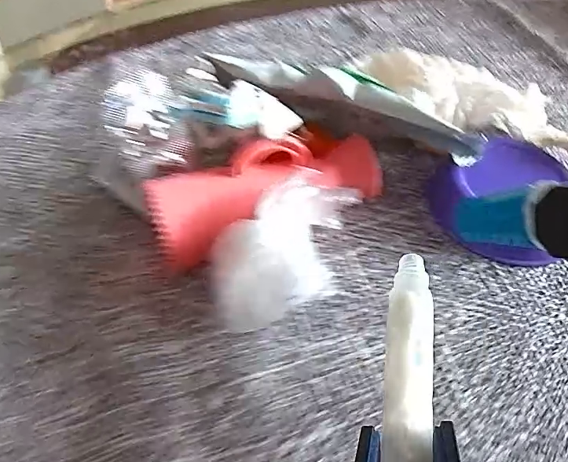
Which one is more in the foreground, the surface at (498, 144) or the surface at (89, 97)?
surface at (498, 144)
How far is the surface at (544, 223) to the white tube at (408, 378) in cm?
5.2
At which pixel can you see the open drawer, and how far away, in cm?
Not in view
